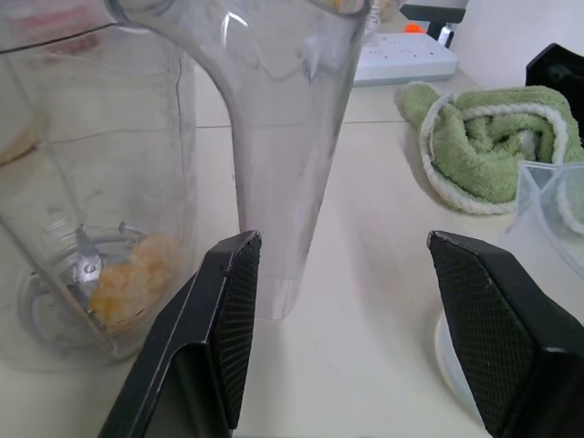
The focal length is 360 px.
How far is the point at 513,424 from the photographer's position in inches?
2.48

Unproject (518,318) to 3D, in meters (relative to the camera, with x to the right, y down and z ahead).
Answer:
(0.039, 0.017, 0.061)

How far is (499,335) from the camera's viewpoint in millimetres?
65

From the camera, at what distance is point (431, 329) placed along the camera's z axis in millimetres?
200

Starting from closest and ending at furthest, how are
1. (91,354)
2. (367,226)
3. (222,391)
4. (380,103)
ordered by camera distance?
(222,391)
(91,354)
(367,226)
(380,103)

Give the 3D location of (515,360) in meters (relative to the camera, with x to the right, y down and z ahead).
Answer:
(0.039, 0.024, 0.061)

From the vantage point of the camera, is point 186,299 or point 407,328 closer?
point 186,299

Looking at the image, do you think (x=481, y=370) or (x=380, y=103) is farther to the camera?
(x=380, y=103)

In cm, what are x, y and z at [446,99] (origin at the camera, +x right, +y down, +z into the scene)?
(14.5, -10.9, 32.8)

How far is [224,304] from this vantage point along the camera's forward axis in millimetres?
65

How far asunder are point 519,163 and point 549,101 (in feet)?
0.160

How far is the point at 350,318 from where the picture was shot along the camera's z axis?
0.653 feet

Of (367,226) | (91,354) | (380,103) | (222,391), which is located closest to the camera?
(222,391)

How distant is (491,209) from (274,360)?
0.686 ft

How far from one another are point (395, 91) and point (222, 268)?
15.65 inches

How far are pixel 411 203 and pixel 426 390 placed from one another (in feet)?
0.471

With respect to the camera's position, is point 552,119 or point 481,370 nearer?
point 481,370

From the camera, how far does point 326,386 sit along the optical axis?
0.563ft

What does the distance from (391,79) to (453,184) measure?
0.202m

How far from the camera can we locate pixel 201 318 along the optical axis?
61mm

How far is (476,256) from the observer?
0.247 feet

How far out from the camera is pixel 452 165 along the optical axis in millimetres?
274

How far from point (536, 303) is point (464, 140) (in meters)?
0.249
